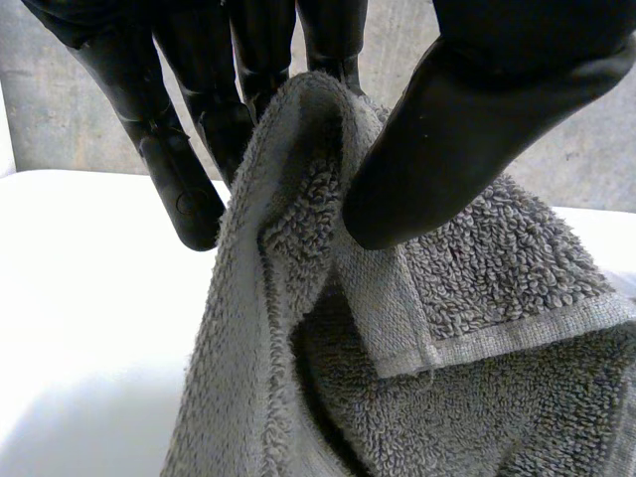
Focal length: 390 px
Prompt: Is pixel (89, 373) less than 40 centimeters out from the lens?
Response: yep

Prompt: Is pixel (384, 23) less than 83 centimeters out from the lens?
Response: yep

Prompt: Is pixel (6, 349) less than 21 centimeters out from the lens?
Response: nope

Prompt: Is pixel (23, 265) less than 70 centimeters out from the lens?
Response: yep

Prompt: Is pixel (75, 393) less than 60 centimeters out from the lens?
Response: yep

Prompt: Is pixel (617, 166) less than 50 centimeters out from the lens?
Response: nope

